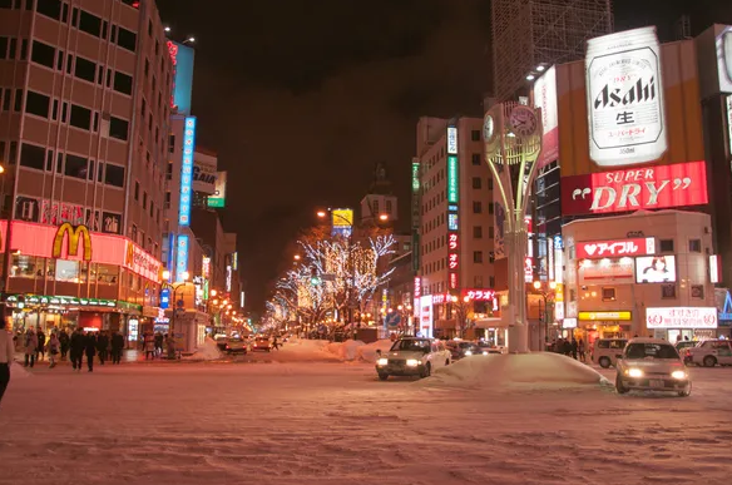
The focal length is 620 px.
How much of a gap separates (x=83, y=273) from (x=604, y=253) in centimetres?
4448

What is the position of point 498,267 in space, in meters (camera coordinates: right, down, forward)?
(16.30, 3.10, 76.67)

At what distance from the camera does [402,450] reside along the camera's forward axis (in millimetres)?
8739

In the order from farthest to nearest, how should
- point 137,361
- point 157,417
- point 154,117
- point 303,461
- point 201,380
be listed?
1. point 154,117
2. point 137,361
3. point 201,380
4. point 157,417
5. point 303,461

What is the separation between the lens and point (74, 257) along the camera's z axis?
40.7m

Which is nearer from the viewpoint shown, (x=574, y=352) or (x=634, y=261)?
(x=574, y=352)

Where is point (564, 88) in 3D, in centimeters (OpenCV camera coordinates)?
(2223, -1724, 6965)

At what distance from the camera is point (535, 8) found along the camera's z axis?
77568mm

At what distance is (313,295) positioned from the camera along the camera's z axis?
223 ft

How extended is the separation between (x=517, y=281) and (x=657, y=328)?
38.1 m

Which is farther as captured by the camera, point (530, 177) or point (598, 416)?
point (530, 177)

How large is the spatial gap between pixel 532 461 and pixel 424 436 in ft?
7.45

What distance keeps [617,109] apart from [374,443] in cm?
6506

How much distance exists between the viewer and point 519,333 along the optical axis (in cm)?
2219

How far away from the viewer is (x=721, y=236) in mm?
60236

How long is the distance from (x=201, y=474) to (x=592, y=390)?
1419cm

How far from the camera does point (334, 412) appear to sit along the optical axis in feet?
42.4

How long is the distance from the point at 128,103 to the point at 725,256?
2152 inches

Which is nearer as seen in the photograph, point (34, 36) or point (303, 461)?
point (303, 461)

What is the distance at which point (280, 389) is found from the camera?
1865 centimetres

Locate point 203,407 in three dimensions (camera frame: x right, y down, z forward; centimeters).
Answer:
(-357, 364, 1371)

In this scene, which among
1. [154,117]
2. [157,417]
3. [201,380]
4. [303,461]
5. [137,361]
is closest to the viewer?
[303,461]

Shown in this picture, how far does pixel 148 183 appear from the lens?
51.4 m
